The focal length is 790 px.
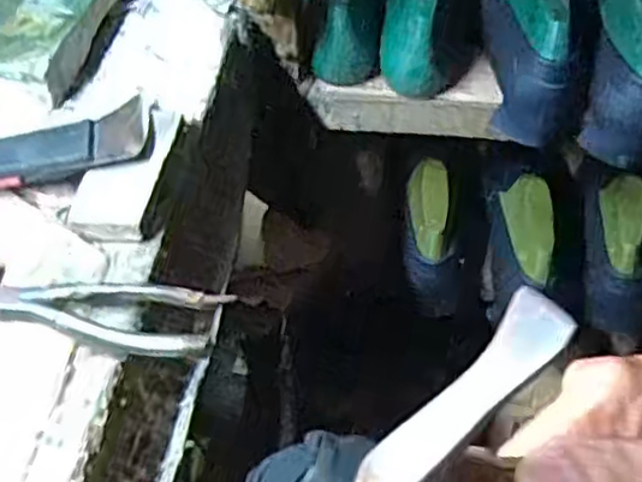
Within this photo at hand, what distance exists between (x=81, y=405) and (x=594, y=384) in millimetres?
269

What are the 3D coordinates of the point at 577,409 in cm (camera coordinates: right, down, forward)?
(10.0, 6.5, 31.0)

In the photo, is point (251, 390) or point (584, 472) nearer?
point (584, 472)

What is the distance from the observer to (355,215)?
1.009 m

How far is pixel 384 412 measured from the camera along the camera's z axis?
105.1 centimetres

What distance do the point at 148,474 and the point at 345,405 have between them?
1.987ft

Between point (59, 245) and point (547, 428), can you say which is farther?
point (59, 245)

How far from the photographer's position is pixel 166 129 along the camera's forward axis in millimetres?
544

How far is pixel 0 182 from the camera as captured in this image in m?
0.519

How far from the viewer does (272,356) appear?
41.69 inches

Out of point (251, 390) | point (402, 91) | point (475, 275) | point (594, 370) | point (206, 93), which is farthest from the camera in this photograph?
point (251, 390)

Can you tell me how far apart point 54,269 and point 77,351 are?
2.55 inches

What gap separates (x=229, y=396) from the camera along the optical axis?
3.484 ft

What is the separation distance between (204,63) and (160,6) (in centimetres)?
9.3

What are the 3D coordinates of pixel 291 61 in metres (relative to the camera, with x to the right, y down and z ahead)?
(-0.026, -0.161, 0.699)

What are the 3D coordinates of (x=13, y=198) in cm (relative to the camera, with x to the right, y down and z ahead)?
(-20.3, -2.8, 52.6)

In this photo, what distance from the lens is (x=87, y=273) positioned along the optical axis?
1.607 feet

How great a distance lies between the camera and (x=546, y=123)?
0.672 meters

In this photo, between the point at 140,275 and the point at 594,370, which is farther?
the point at 140,275

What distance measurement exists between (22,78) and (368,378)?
61.5 cm

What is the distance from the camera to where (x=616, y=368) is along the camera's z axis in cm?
30.7

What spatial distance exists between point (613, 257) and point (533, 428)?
534 millimetres

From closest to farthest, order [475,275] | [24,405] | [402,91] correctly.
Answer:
[24,405] < [402,91] < [475,275]
